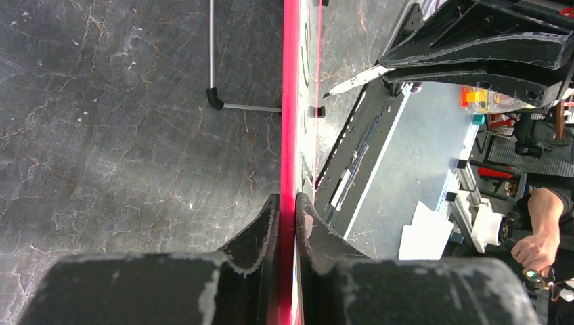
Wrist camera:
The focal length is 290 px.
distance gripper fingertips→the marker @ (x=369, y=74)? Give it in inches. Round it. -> 6 in.
